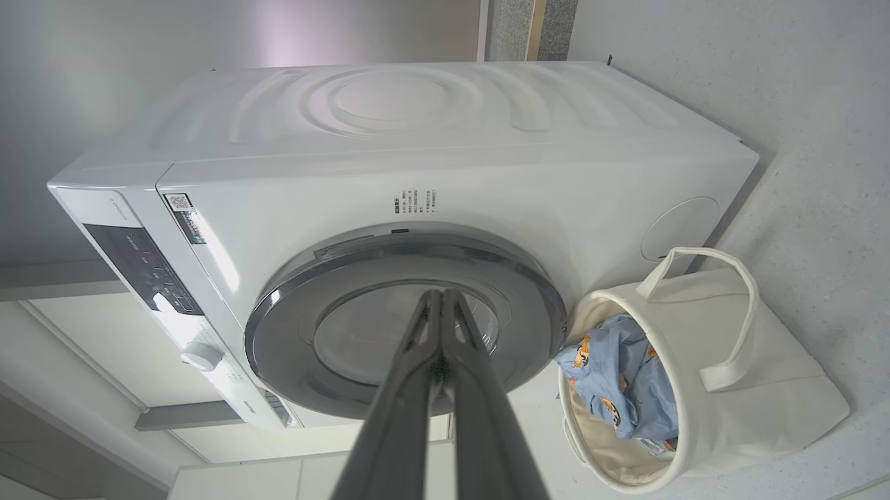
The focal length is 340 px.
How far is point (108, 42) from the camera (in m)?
0.958
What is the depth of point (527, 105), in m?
0.524
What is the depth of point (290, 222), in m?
0.392
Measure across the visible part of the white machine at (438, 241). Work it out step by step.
Real size ≈ 81.5 cm
Endpoints: (102, 254), (710, 232)
Size in pixels = √((710 - 102)² + (254 - 232)²) = 608 px
